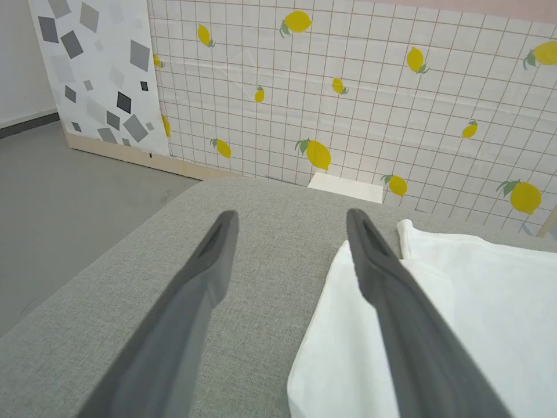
pixel (452, 194) vs pixel (348, 401) nearer = pixel (348, 401)
pixel (353, 67) vs pixel (349, 177) nearer = pixel (353, 67)
pixel (187, 226) vs pixel (22, 153) nearer = pixel (187, 226)
pixel (125, 96) z distance from camera (centimeters) = 102
Distance (pixel (348, 401), pixel (349, 177)) (centimeters) = 78
pixel (125, 96) distance from pixel (452, 194) (centimeters) = 115
